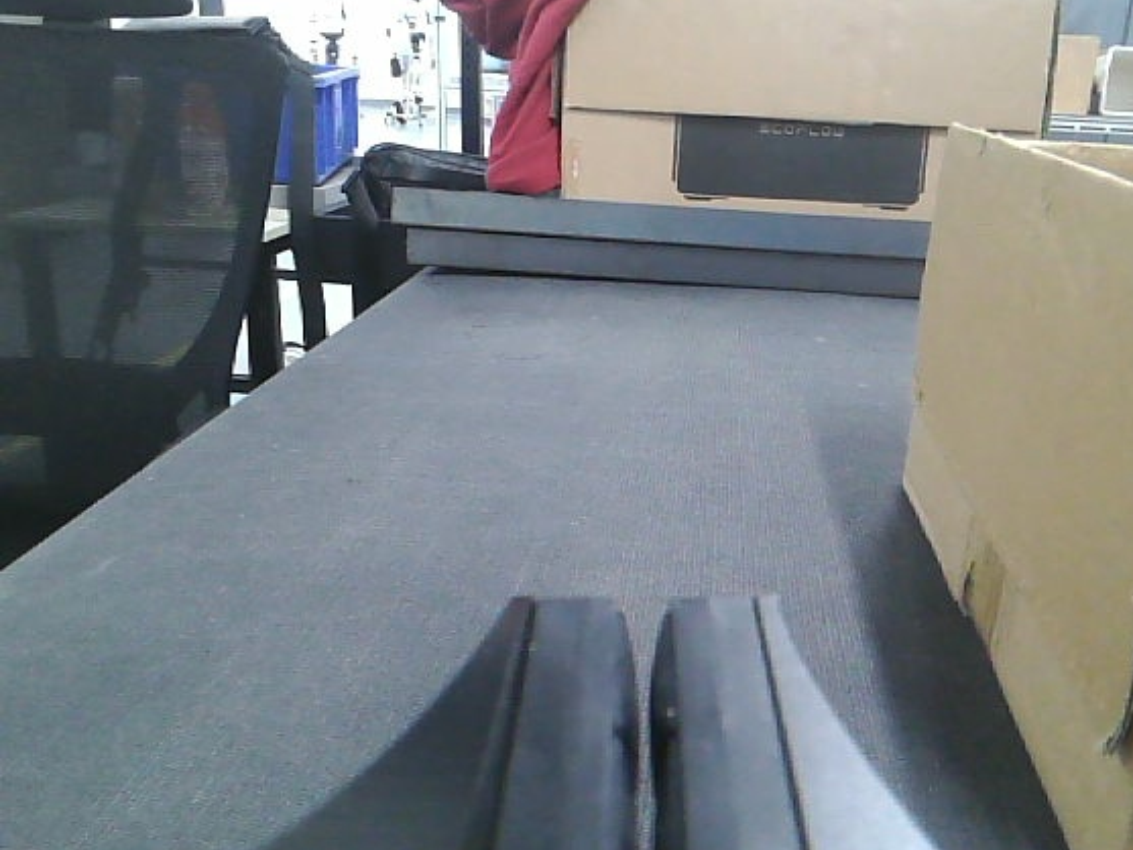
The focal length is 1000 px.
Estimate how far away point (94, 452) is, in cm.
107.9
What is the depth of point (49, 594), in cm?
42.5
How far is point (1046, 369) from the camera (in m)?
0.343
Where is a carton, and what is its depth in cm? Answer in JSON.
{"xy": [788, 96], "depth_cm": 95.0}
